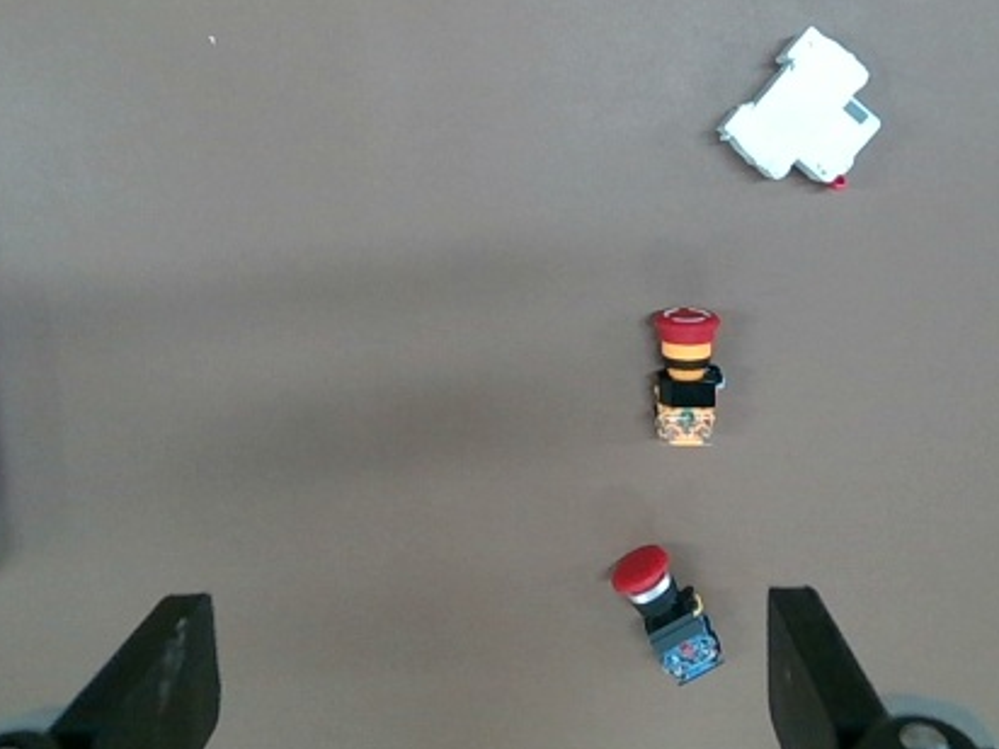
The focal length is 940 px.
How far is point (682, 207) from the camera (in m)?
0.561
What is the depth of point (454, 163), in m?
0.562
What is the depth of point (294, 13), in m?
0.555
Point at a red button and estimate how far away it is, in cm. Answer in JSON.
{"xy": [636, 575], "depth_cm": 56.7}
